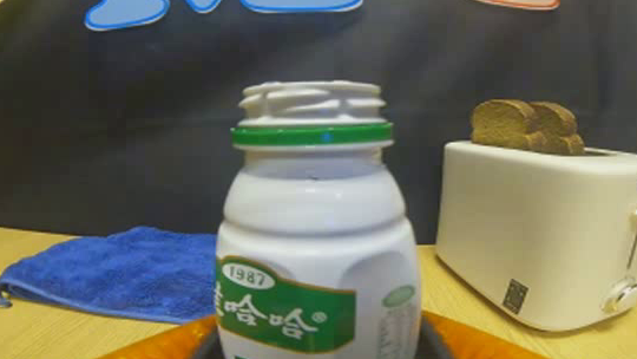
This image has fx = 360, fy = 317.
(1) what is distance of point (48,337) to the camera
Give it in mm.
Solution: around 183 mm
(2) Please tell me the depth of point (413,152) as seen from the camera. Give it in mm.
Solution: around 417 mm
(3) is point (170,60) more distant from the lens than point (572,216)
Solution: yes
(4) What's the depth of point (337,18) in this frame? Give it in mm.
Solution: around 369 mm
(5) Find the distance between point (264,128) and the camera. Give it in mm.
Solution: around 86 mm
